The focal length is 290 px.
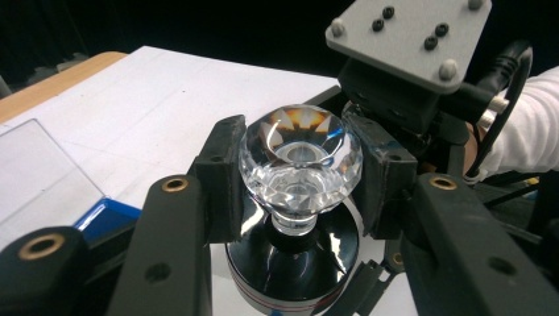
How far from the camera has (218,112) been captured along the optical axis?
399mm

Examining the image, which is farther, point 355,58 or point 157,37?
point 157,37

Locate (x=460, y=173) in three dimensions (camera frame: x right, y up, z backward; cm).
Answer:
(9.0, -0.7, -14.1)

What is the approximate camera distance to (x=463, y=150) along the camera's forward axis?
0.149m

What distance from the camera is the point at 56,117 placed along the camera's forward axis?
374 mm

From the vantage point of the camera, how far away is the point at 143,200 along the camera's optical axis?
0.910 feet

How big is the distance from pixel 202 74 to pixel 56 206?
29.9 cm

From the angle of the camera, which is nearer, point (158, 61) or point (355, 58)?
point (355, 58)

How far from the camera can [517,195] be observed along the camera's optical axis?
47.22 inches

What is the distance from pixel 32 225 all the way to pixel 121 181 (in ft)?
0.261

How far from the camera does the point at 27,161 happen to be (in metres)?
0.215

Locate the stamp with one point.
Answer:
(299, 198)

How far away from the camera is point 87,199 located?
0.906 ft

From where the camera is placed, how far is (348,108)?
0.170 meters

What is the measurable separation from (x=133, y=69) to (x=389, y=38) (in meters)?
0.482

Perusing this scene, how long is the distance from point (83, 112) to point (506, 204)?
1509mm

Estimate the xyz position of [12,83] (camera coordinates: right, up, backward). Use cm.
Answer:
(-154.8, 43.4, -164.5)

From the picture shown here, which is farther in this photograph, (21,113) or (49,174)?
(21,113)
